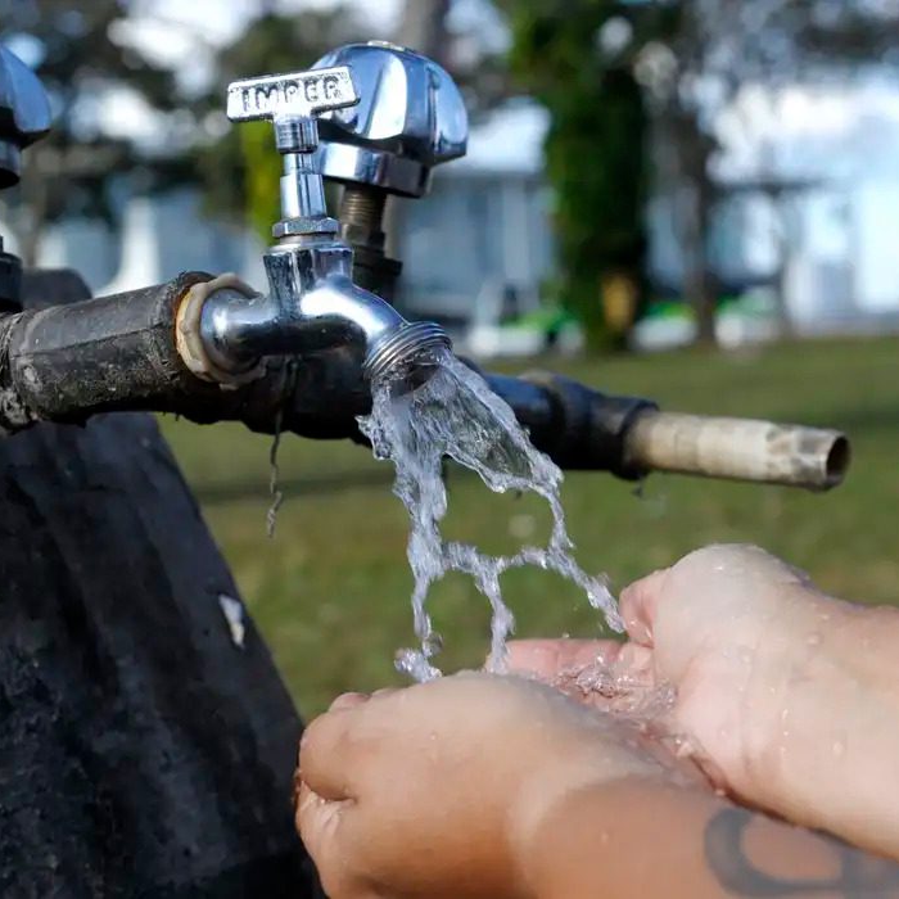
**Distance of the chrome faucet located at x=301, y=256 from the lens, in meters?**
It's about 0.848 m away.

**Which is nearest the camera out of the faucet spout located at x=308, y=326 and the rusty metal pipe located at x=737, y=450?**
I'd say the faucet spout.

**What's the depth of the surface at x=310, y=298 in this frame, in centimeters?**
It's roughly 84.7 cm from the lens.

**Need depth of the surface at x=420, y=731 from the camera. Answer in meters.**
Approximately 0.814 m.

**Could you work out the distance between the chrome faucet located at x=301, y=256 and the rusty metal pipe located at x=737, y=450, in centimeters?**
About 27.8 cm.

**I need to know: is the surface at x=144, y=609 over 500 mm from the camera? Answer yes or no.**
Yes.

